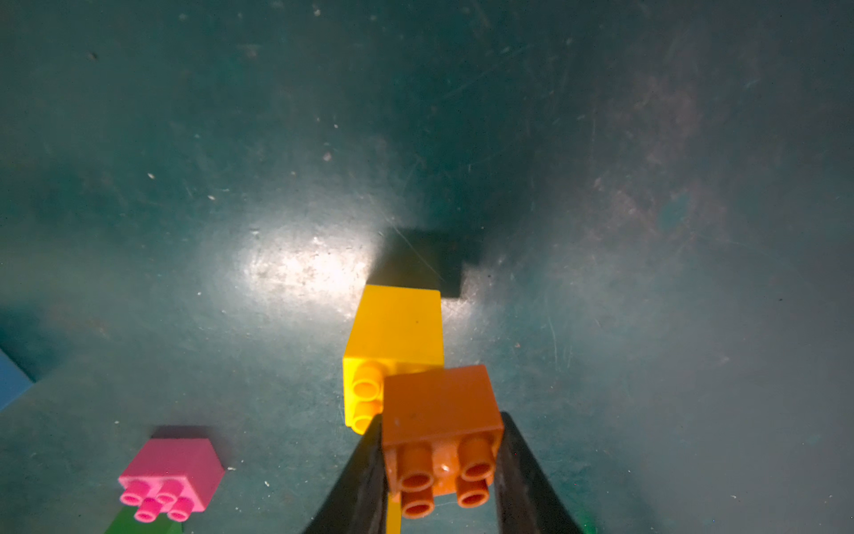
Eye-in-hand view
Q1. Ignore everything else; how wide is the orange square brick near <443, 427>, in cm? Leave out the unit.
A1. 2.9

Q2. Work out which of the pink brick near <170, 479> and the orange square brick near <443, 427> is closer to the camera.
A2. orange square brick

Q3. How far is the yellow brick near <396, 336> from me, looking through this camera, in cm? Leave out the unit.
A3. 10.1

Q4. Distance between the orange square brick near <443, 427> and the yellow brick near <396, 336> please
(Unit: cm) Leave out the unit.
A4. 3.6

